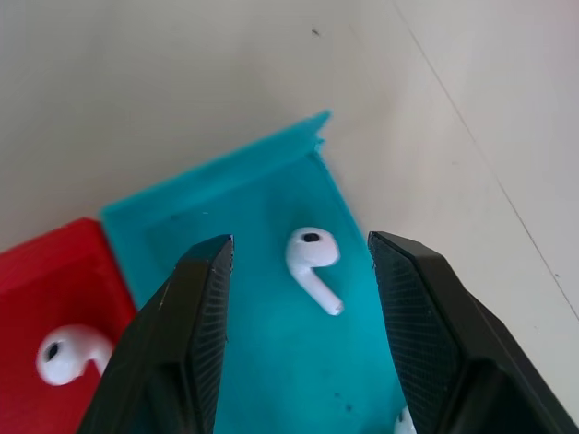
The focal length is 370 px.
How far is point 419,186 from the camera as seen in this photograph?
6.03 inches

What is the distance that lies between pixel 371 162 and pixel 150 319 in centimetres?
11.3

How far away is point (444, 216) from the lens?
0.500 ft

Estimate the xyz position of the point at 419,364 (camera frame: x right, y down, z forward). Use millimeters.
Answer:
(26, 29, 72)

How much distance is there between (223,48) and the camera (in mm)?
152

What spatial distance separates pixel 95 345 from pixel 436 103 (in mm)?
163

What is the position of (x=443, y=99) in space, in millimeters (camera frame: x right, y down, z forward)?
(68, -53, 162)

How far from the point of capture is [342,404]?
126 millimetres

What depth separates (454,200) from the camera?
154 millimetres

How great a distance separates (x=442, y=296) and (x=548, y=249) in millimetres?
121

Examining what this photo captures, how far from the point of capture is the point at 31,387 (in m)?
0.118

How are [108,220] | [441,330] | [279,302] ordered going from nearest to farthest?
[441,330] → [108,220] → [279,302]

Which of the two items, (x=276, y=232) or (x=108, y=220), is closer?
(x=108, y=220)

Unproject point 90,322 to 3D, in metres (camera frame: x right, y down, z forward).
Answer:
(-0.067, 0.035, 0.121)

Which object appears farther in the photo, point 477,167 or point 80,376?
point 477,167

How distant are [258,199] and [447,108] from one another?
0.095 meters

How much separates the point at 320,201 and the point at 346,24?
0.084 metres

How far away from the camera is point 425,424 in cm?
7.1

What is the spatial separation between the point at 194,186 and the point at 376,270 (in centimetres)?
6.5

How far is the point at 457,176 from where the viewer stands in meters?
0.157

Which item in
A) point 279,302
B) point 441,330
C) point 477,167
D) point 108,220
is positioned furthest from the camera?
point 477,167

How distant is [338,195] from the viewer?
14.3cm

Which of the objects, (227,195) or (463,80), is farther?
(463,80)
